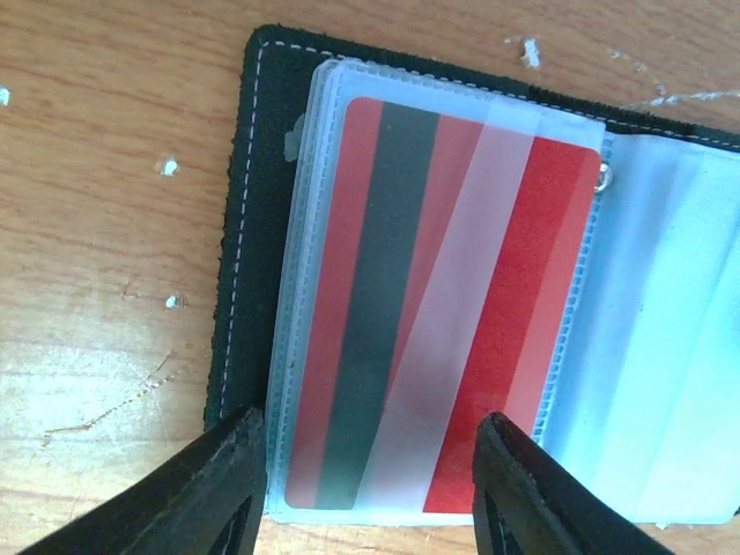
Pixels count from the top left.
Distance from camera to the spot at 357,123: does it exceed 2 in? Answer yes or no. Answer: yes
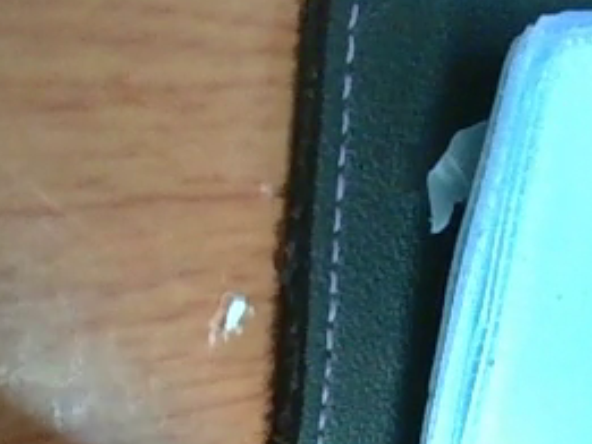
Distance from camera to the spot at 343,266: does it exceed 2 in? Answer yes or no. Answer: yes
